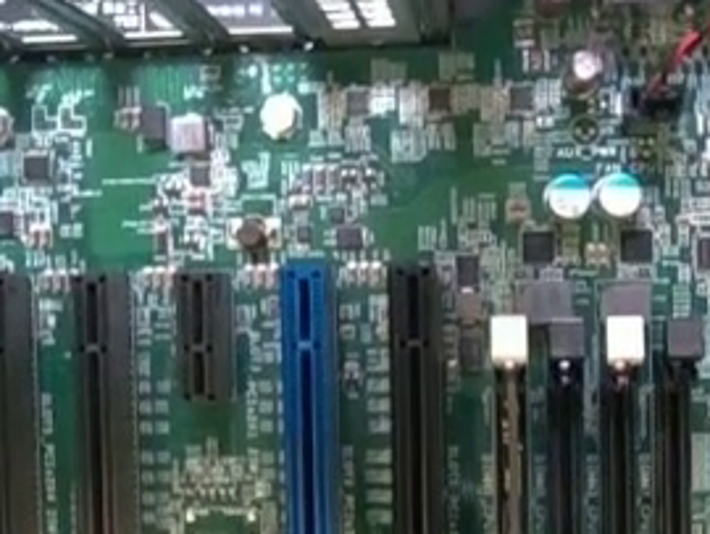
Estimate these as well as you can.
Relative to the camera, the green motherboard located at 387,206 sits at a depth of 204 mm.
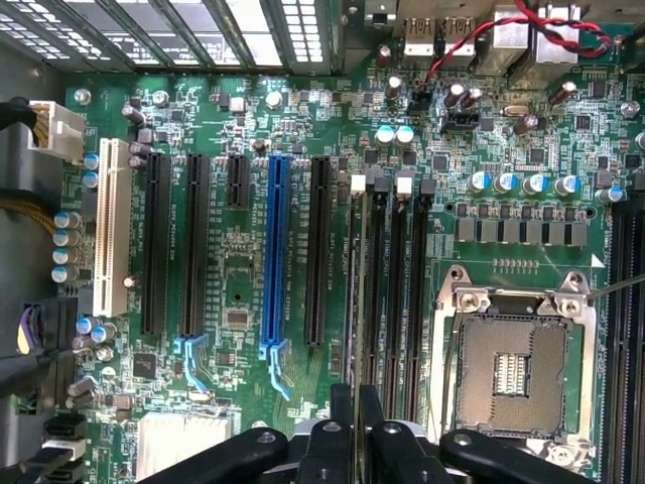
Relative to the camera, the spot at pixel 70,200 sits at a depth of 205 mm.
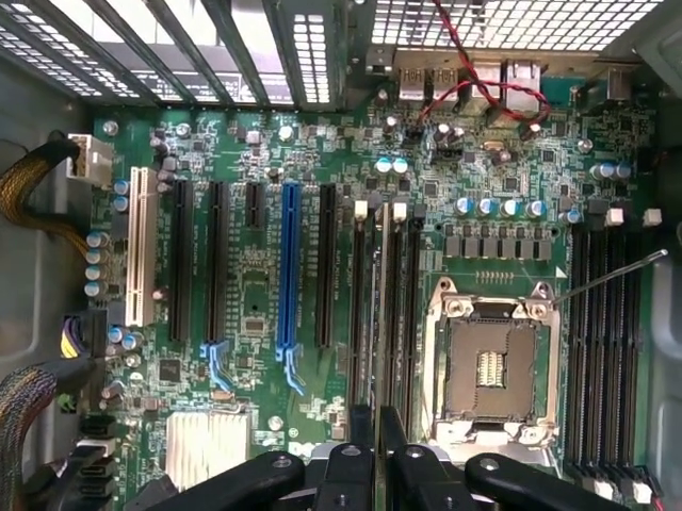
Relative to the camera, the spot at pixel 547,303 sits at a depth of 235 mm.
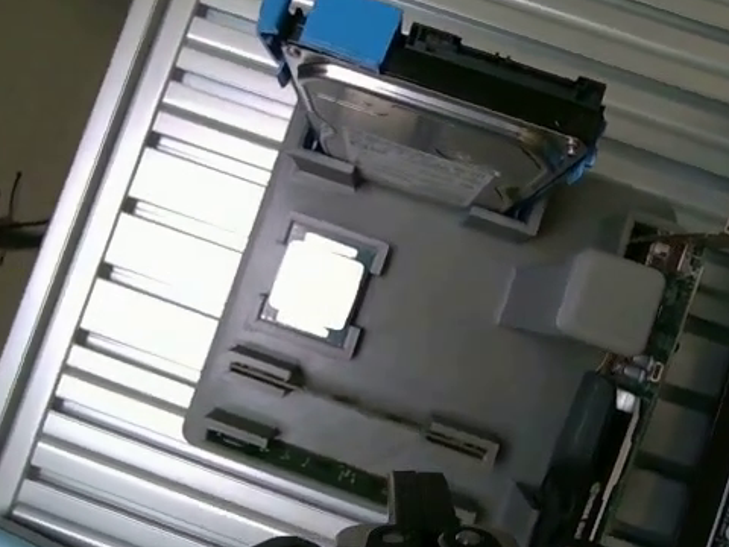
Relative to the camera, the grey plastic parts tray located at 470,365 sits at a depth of 321 mm.
